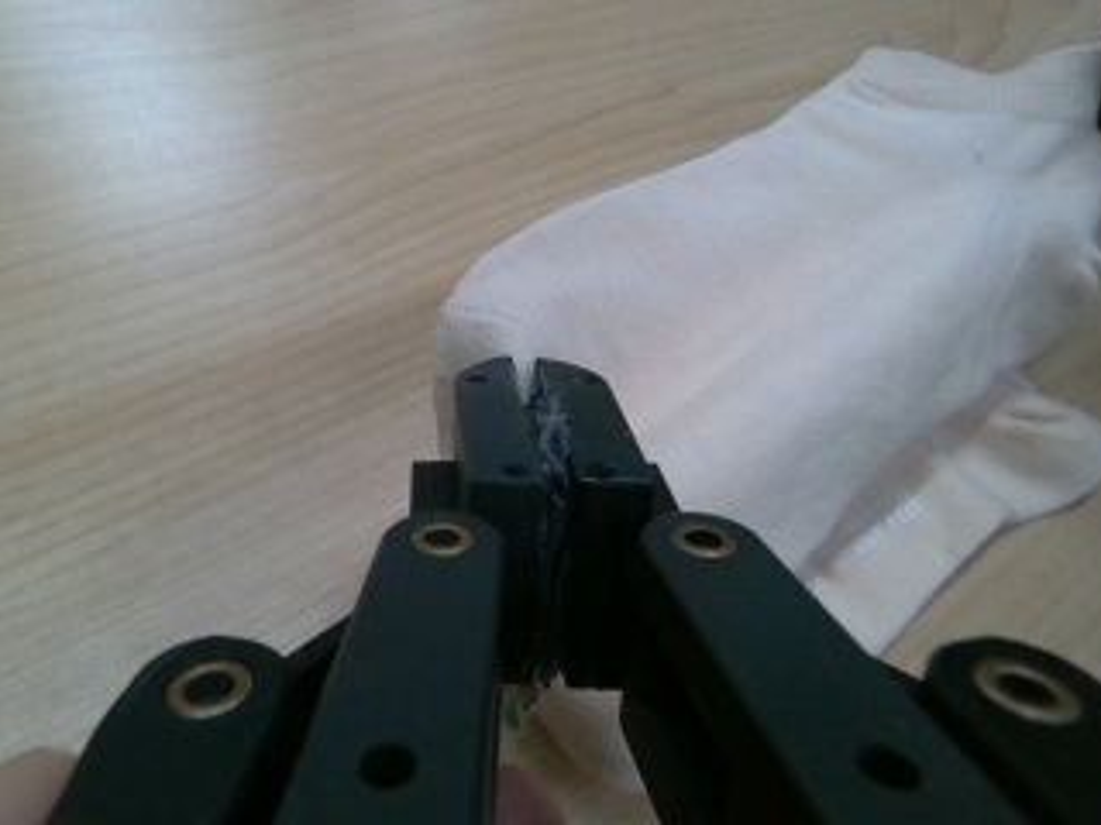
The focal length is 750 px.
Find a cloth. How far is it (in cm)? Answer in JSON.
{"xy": [813, 290], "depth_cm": 13.3}
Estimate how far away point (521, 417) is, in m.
0.092
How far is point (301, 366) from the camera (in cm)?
17.2
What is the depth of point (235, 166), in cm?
20.7
